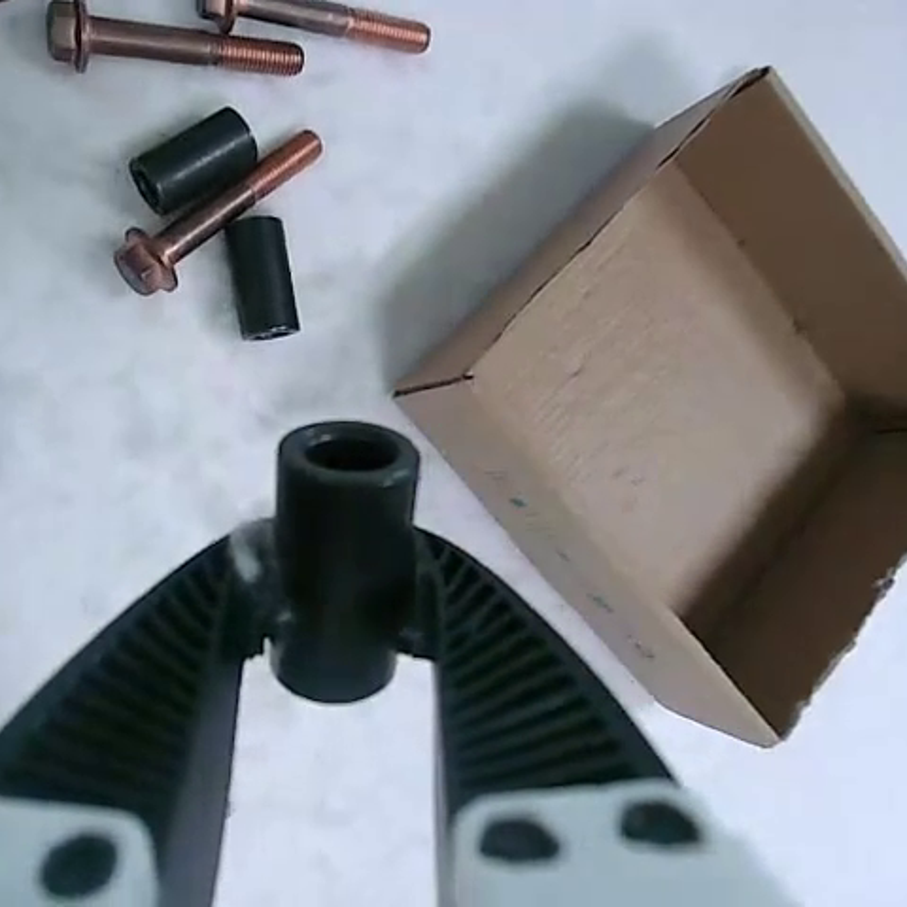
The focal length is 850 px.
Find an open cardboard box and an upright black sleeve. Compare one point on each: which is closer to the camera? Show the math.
Open cardboard box: at (565, 507), depth ≈ 23.1 cm
Upright black sleeve: at (346, 511), depth ≈ 11.2 cm
Depths: 11.2 < 23.1
Closer: upright black sleeve
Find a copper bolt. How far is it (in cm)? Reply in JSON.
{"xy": [220, 205], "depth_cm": 24.3}
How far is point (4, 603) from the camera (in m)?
0.225
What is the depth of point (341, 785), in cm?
24.8
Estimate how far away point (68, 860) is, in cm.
7.5
